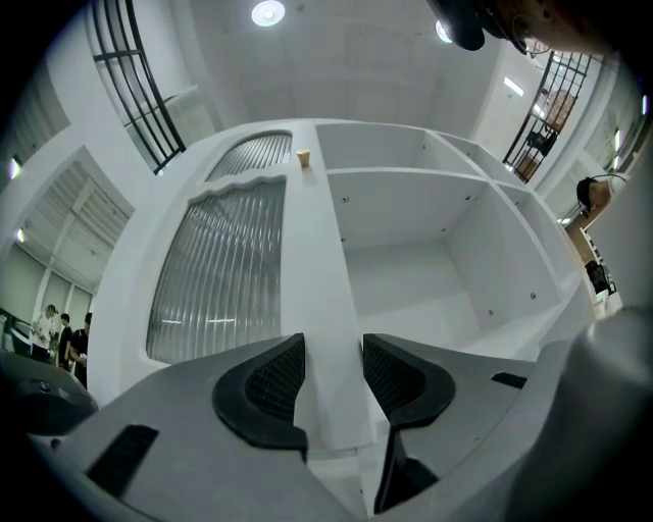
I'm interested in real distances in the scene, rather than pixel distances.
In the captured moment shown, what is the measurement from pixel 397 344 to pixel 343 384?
0.053 meters

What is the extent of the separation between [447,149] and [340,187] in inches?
15.71

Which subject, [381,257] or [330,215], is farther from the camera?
[381,257]

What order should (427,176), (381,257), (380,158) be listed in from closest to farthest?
(427,176) < (381,257) < (380,158)

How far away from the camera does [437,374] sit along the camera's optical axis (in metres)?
0.042

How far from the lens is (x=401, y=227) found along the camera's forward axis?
37.4 cm

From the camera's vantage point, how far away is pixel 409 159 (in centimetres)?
48.9

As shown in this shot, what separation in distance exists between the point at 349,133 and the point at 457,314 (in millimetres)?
621

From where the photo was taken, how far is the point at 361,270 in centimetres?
40.2

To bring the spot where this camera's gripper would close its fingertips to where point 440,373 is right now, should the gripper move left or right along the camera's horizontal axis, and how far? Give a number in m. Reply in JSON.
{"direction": "right", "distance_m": 0.032}

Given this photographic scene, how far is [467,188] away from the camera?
0.870ft

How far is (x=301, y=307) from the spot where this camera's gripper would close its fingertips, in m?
0.034

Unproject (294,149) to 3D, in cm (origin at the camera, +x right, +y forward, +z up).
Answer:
(-6.8, 25.0, 20.9)

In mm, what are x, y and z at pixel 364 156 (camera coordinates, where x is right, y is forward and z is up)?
(122, 481, 368)

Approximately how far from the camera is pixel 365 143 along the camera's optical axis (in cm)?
43.9

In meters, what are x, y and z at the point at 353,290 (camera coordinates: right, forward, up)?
(0.058, 0.378, -0.076)

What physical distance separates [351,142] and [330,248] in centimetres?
49.3

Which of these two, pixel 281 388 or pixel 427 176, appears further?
pixel 427 176

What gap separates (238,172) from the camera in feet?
0.776

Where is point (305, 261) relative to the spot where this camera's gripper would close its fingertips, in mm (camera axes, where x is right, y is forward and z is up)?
(-28, 14, 52)

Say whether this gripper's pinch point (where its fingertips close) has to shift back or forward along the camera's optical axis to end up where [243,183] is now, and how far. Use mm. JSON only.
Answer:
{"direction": "forward", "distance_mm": 96}

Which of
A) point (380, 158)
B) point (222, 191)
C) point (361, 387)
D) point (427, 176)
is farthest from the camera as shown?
point (380, 158)

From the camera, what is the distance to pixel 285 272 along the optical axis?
121 mm

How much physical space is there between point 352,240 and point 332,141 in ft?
1.111

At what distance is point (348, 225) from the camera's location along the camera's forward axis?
1.122ft

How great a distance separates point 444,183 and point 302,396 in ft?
1.303
